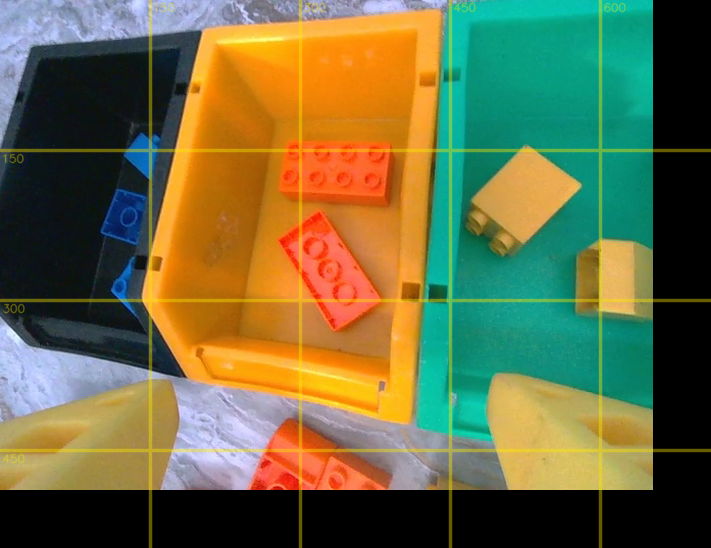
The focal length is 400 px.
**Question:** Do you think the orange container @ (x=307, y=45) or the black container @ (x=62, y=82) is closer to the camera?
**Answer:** the orange container

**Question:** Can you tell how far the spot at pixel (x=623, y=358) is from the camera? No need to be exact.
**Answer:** around 19cm

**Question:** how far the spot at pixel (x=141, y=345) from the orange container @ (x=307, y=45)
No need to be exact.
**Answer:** around 18cm

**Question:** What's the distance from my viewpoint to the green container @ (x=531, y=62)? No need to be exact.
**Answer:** around 18cm

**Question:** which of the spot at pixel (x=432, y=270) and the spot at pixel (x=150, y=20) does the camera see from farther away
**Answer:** the spot at pixel (x=150, y=20)

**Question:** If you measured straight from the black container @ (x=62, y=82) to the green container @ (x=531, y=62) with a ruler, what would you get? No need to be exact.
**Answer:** around 27cm

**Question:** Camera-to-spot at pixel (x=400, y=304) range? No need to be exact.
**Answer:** around 15cm

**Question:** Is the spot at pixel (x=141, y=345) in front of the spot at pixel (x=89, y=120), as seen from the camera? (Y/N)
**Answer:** Y

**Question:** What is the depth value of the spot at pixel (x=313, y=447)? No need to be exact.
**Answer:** around 21cm

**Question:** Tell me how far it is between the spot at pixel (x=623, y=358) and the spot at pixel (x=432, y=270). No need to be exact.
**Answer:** around 12cm

